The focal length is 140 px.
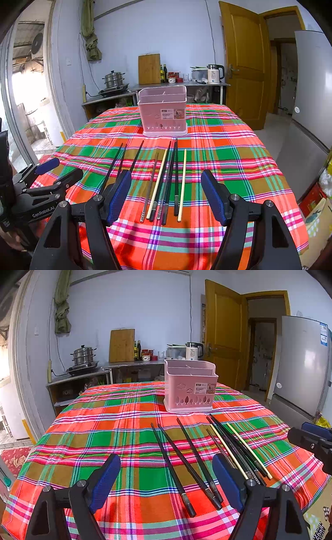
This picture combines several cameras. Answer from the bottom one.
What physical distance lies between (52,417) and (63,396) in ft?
0.899

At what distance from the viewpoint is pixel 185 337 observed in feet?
5.868

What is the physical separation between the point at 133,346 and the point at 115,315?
1.718ft

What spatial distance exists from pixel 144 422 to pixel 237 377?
2.059 meters

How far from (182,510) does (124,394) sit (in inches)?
17.20

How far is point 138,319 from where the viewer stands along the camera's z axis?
1512mm

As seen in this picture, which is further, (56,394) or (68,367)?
(68,367)

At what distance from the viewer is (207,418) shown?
35.2 cm

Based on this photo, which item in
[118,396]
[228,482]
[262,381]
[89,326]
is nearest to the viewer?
[228,482]

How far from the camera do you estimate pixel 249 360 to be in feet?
9.493

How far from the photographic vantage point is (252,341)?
8.802 ft

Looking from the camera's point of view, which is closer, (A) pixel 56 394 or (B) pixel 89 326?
(A) pixel 56 394

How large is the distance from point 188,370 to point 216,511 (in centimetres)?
35.4

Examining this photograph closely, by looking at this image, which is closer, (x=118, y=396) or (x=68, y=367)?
(x=118, y=396)

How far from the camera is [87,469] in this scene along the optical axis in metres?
0.183

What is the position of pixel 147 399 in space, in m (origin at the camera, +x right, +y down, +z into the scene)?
(-0.061, -0.018, 0.447)

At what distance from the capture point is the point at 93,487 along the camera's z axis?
60mm

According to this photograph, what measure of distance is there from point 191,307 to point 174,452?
2.105 metres

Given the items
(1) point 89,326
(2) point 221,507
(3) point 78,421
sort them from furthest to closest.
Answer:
(1) point 89,326 > (3) point 78,421 > (2) point 221,507

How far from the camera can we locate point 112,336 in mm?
1483

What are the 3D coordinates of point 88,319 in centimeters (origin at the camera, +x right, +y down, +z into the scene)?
(-99.3, -113.9, 128.4)

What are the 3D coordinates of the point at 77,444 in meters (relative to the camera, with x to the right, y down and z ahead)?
(-0.196, 0.081, 0.245)

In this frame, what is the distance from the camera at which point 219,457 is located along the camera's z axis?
0.099 m
